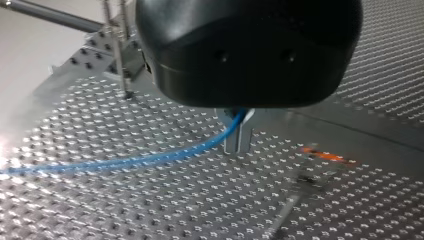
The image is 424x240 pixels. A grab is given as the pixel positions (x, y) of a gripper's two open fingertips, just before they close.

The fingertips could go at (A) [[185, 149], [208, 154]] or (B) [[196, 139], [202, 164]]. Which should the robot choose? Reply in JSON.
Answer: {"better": "B", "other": "finger_hits_object"}

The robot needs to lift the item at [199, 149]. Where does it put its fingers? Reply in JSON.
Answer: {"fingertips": [[195, 138], [207, 165]]}

